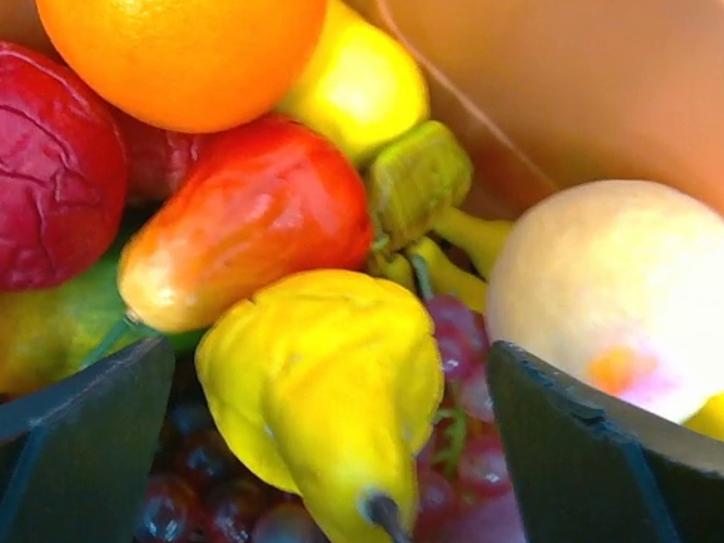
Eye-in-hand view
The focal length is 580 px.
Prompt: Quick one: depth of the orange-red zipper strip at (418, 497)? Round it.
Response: I don't see any orange-red zipper strip in this image.

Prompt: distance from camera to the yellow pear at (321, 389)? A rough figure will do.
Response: 124 millimetres.

